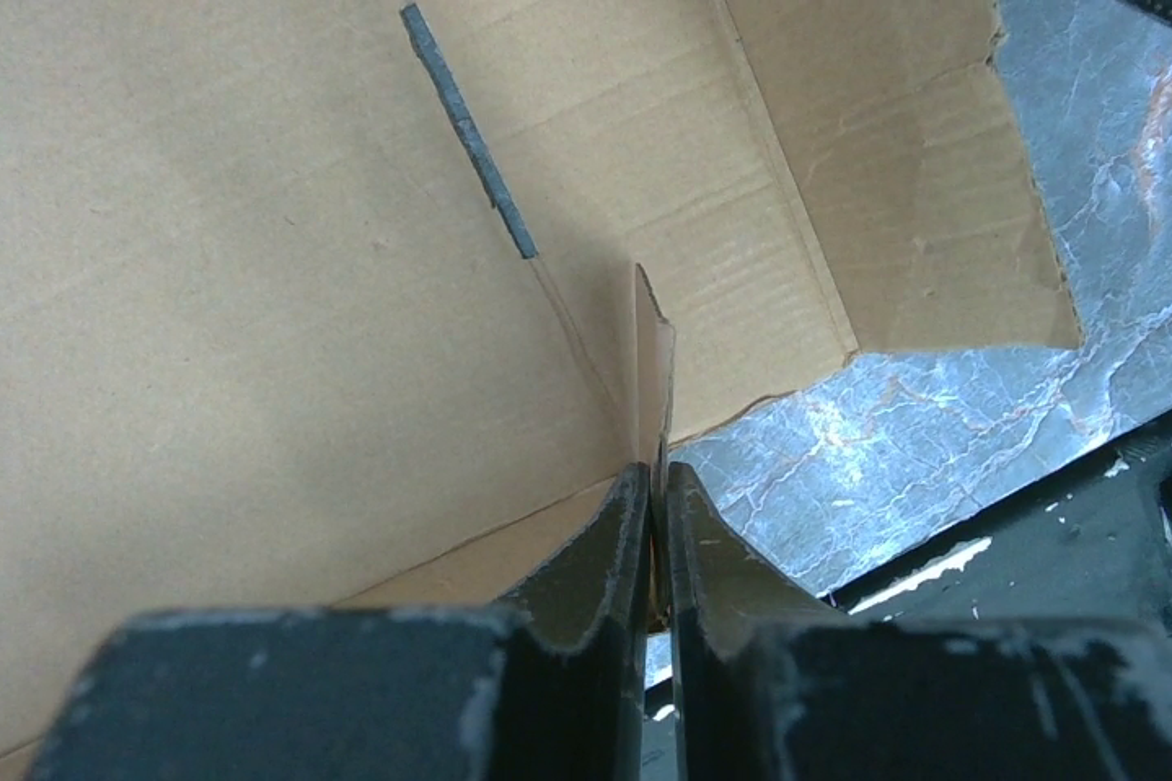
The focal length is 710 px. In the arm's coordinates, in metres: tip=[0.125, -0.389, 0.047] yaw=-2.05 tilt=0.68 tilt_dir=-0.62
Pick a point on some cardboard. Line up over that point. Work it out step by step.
Cardboard: at (292, 387)
Spot straight below the gripper: (643, 439)
Gap right in the picture ≈ -0.086 m
Gap up in the picture ≈ 0.016 m
Picture right, in the arm's axes = (cos(yaw), sin(yaw)) = (cos(-2.05), sin(-2.05)) = (-0.461, -0.887)
Picture up, in the arm's axes = (-sin(yaw), cos(yaw)) = (0.887, -0.461)
Move = gap right * picture right + gap up * picture up = -0.086 * (-0.461, -0.887) + 0.016 * (0.887, -0.461) = (0.054, 0.069) m
New position = tip + move = (0.125, -0.389) + (0.054, 0.069) = (0.179, -0.320) m
Distance to move = sqrt(0.054^2 + 0.069^2) = 0.088 m
Lined up to begin with (within 0.02 m)? 0.088 >= 0.02, so no
